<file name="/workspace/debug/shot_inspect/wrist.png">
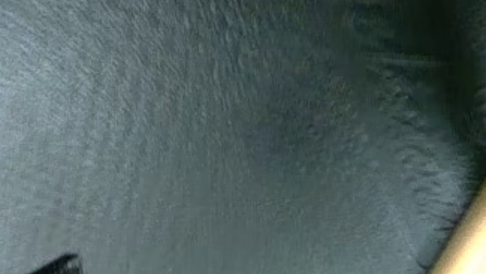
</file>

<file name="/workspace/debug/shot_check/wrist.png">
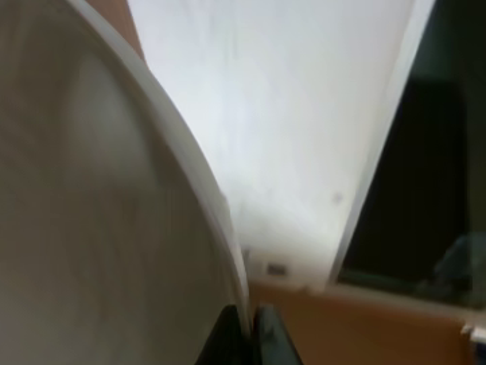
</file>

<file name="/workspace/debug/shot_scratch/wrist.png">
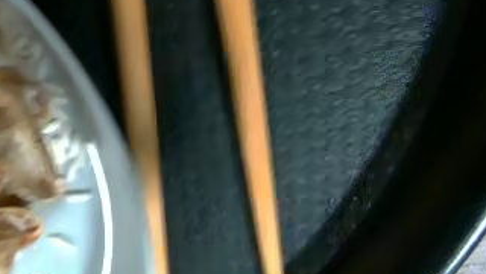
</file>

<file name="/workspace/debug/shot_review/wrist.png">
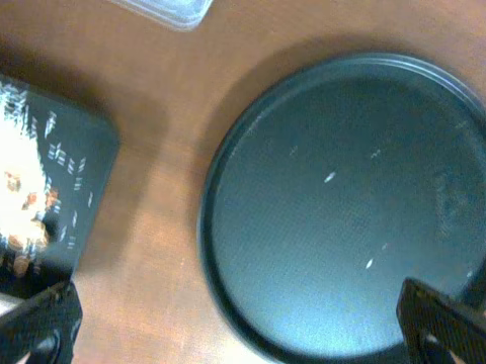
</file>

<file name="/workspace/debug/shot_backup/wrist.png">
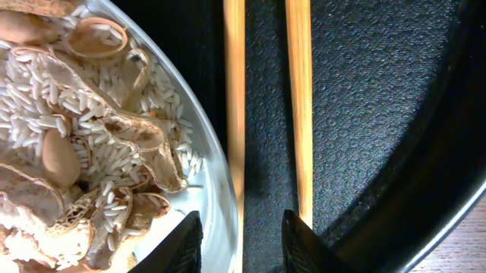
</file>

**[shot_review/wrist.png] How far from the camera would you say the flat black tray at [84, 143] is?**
32.4 cm

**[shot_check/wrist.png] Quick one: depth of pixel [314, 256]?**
111.1 cm

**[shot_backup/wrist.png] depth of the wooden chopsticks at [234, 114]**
9.4 cm

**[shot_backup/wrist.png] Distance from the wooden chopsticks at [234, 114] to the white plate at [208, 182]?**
3.1 cm

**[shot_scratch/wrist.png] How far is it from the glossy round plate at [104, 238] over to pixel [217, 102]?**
4.8 cm

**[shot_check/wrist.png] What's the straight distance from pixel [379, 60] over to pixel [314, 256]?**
65.3 cm

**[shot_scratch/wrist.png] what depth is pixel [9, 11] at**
10.1 cm

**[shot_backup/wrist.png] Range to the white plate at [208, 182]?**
10.2 cm

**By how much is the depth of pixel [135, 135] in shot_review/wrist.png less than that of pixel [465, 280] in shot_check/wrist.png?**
80.5 cm

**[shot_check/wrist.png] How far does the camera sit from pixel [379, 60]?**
55.7 cm

